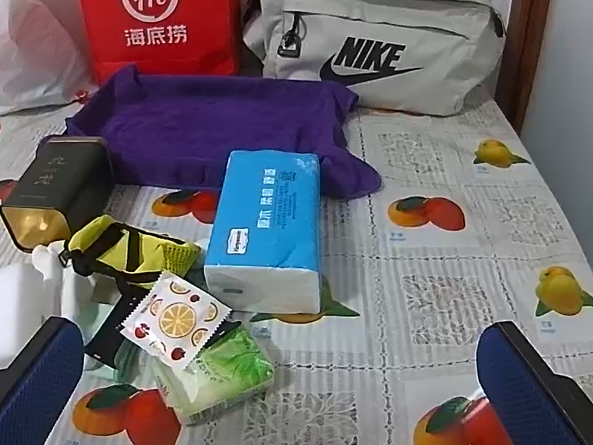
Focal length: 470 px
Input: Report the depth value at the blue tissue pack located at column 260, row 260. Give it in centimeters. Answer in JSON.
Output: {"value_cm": 34.6}
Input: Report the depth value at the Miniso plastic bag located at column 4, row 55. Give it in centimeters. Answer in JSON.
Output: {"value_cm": 56.2}
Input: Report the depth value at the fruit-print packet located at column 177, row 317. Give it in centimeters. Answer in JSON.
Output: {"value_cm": 32.8}
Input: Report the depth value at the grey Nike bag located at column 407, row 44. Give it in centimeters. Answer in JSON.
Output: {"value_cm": 59.6}
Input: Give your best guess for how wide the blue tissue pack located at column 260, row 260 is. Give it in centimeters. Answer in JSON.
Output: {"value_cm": 8.5}
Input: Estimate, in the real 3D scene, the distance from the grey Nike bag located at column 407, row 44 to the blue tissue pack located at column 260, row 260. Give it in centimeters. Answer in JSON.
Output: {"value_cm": 39.9}
